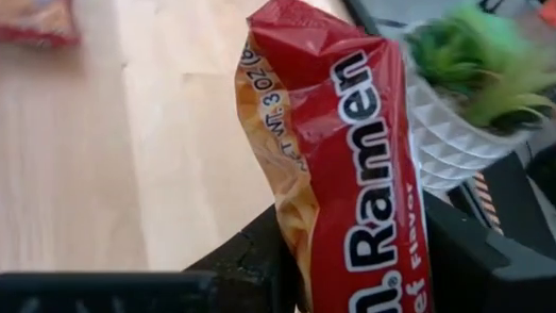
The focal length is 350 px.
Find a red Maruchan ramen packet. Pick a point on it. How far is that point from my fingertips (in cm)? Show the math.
Where the fingertips would meet: pixel (349, 201), depth ≈ 10.9 cm
Red Maruchan ramen packet: pixel (321, 77), depth ≈ 7.6 cm
Forward = object depth - fingertip depth = 7.6 - 10.9 = -3.3 cm
Right of the fingertips ≈ -0.9 cm
Down from the fingertips ≈ -3.3 cm
Total distance = sqrt(forward^2 + right^2 + down^2) = sqrt((-3.3)^2 + (-0.9)^2 + (-3.3)^2) = 4.8 cm
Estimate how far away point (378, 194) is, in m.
0.067
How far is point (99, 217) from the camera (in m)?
0.216
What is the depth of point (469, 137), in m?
0.239
